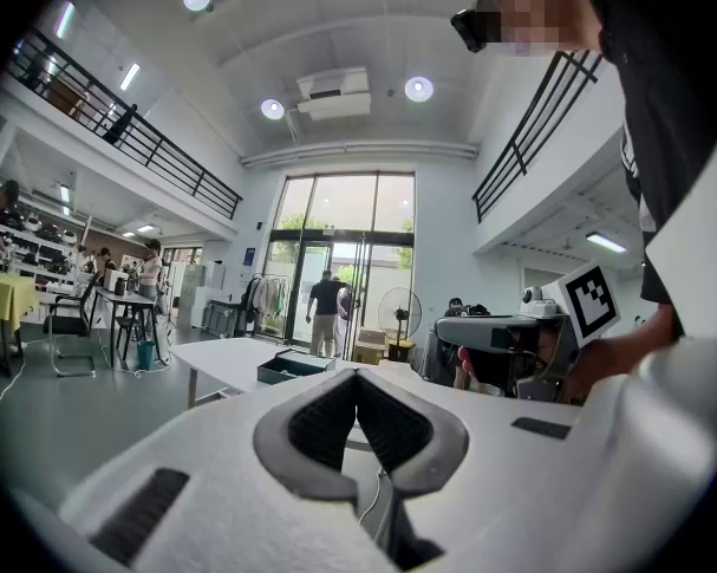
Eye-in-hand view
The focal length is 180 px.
Input: From the camera, how far is the box seen at <289, 364>? No need to be exact. Answer in a sentence.
Output: I'd say 2 feet.
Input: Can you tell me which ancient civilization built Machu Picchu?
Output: Machu Picchu was built by the Inca civilization.
Input: Say which is more distant from the camera: the surface at <488, 164> or the surface at <253, 271>. Answer in a sentence.
Output: The surface at <253, 271> is further.
Input: which one closer to camera, the surface at <429, 123> or the surface at <357, 356>? Answer in a sentence.
Output: The surface at <357, 356> is closer to the camera.
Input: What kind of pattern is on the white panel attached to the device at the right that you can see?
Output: A black and white square marker
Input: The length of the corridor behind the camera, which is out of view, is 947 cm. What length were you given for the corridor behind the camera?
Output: 947 cm
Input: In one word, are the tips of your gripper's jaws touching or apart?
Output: Touching
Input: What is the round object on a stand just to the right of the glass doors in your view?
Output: It is a large standing fan.
